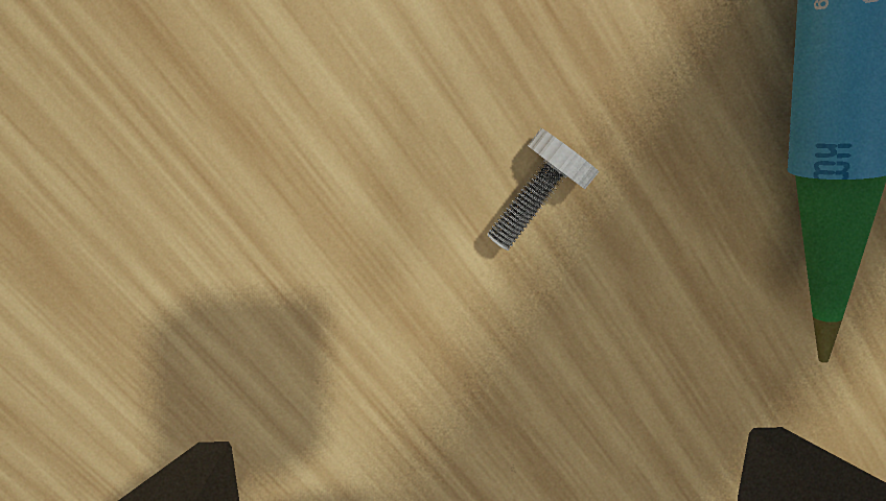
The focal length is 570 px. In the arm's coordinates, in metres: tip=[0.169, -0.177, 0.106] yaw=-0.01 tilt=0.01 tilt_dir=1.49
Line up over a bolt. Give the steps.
Bolt: at (540, 187)
Spot straight below the gripper: (473, 356)
Gap right in the image ≈ 0.013 m
Gap up in the image ≈ 0.042 m
Image right, in the arm's axes = (cos(yaw), sin(yaw)) = (cos(-0.01), sin(-0.01)) = (1.000, -0.010)
Image up, in the arm's axes = (-sin(yaw), cos(yaw)) = (0.010, 1.000)
Move = gap right × image right + gap up × image up = 0.013 × (1.000, -0.010) + 0.042 × (0.010, 1.000) = (0.013, 0.042) m
New position = tip + move = (0.169, -0.177) + (0.013, 0.042) = (0.182, -0.135) m
Length of the move = √(0.013² + 0.042²) = 0.044 m
Lined up before the move (within 0.02 m)? 0.044 ≥ 0.02, so no
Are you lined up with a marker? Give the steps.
Marker: at (837, 146)
Spot straight below the gripper: (473, 356)
Gap right in the image ≈ 0.065 m
Gap up in the image ≈ 0.051 m
Image right, in the arm's axes = (cos(yaw), sin(yaw)) = (cos(-0.01), sin(-0.01)) = (1.000, -0.010)
Image up, in the arm's axes = (-sin(yaw), cos(yaw)) = (0.010, 1.000)
Move = gap right × image right + gap up × image up = 0.065 × (1.000, -0.010) + 0.051 × (0.010, 1.000) = (0.066, 0.050) m
New position = tip + move = (0.169, -0.177) + (0.066, 0.050) = (0.235, -0.127) m
Length of the move = √(0.066² + 0.050²) = 0.083 m
Lined up (within 0.02 m)? 0.083 ≥ 0.02, so no
